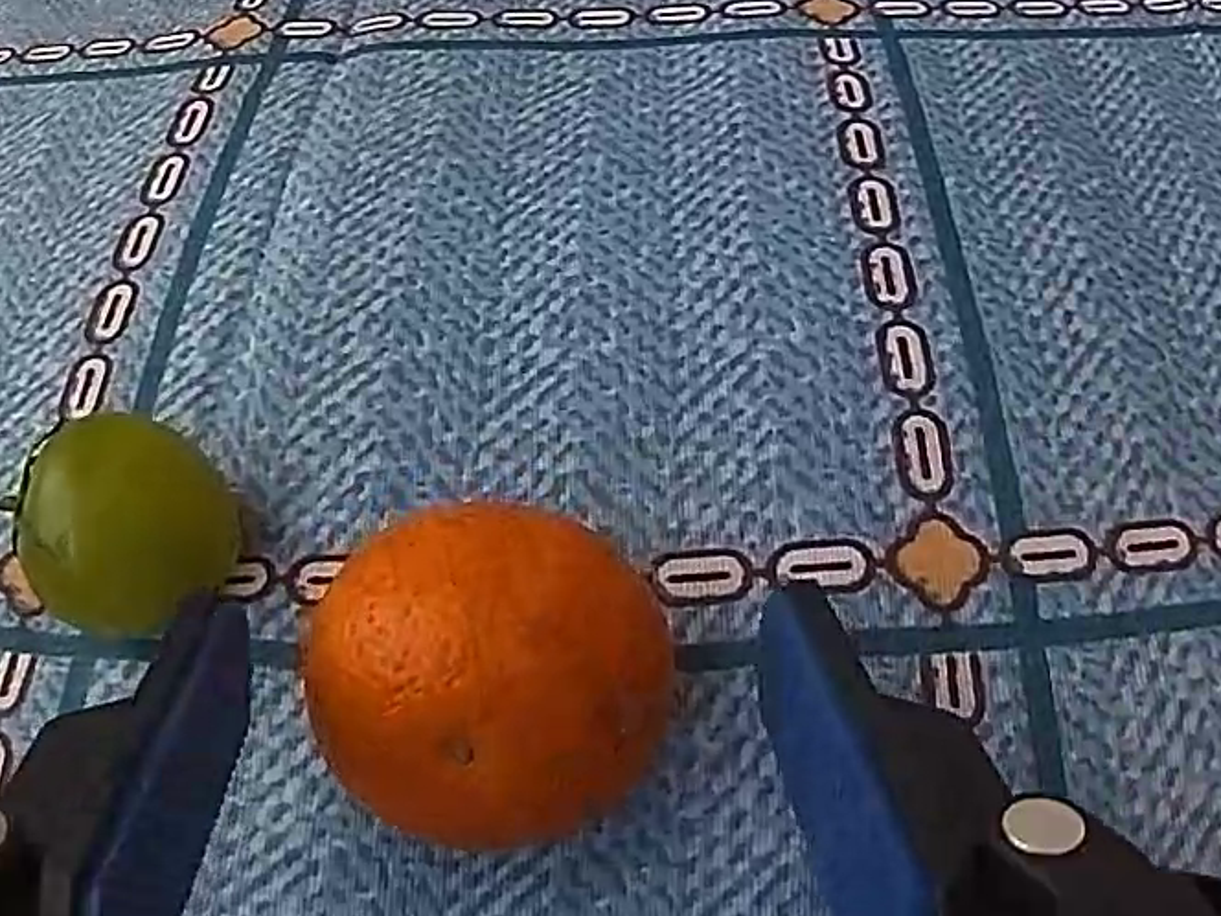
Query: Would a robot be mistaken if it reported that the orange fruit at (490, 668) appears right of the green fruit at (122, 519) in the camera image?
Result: No
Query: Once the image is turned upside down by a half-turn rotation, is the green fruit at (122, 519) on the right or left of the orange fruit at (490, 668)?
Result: Right
